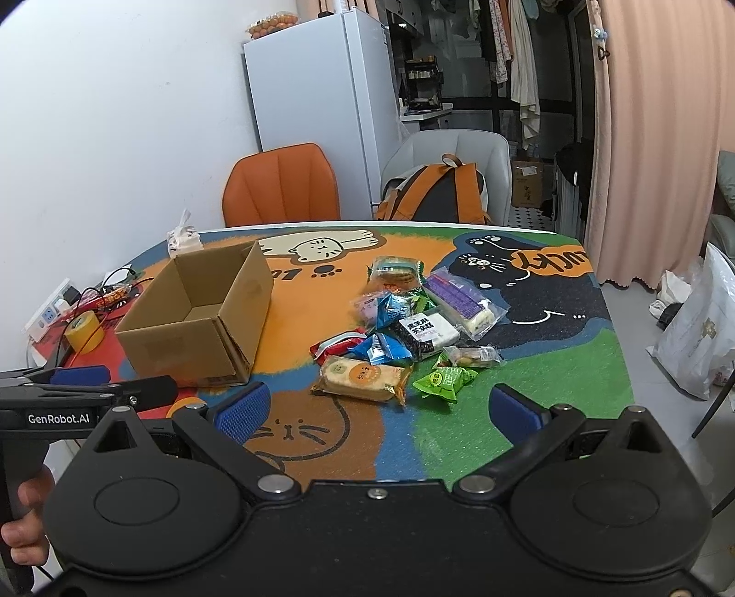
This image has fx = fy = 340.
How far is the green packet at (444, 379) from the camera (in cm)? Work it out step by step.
Physical span: about 3.0 cm
Edges: (439, 396), (449, 366)
Span in the image = sqrt((449 - 439)^2 + (396 - 366)^2) = 32 px
Distance from the camera = focal length * physical span / span in the image = 340 * 3.0 / 32 = 31.9 cm
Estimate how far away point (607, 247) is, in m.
1.495
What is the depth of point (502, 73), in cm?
198.9
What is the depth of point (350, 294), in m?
0.516
